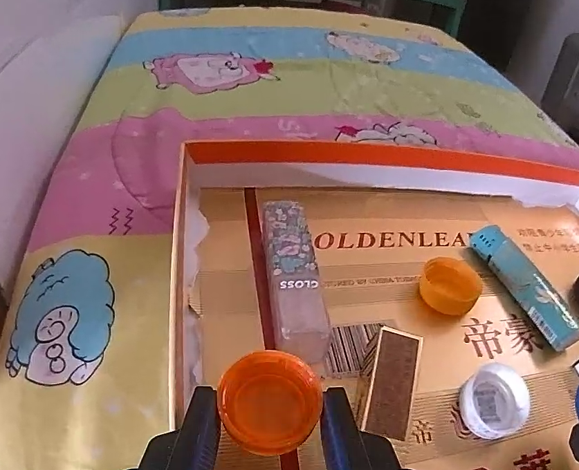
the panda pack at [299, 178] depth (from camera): no panda pack visible
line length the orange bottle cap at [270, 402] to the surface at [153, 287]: 9.3 centimetres
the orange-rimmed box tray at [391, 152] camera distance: 24.0 centimetres
